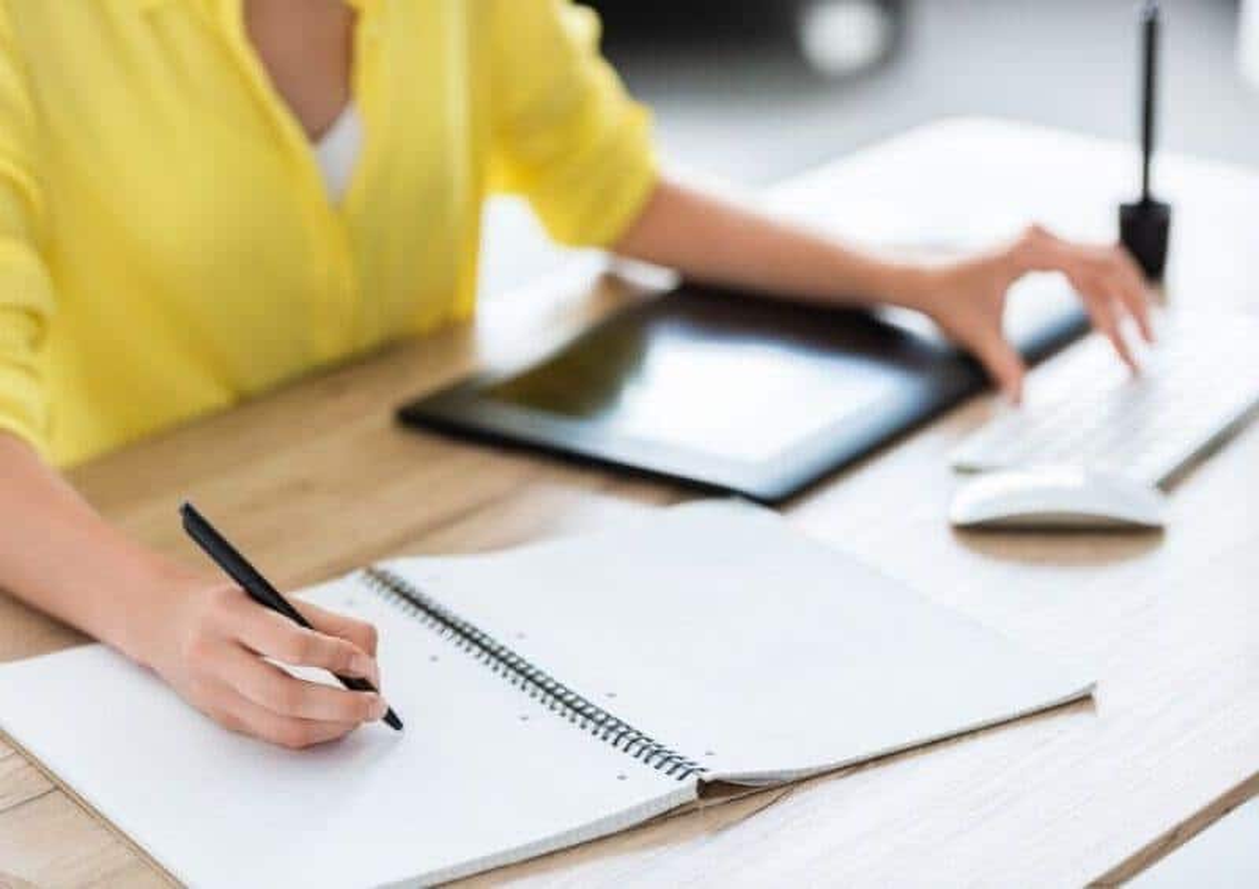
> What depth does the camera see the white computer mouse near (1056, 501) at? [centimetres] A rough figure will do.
180 centimetres
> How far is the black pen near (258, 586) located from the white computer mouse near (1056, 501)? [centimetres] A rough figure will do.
41 centimetres
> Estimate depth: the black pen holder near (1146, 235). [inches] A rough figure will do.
84 inches
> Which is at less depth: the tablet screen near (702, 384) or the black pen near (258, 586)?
the black pen
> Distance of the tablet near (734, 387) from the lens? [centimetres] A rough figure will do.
198 centimetres
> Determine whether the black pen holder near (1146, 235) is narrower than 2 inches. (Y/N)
Y
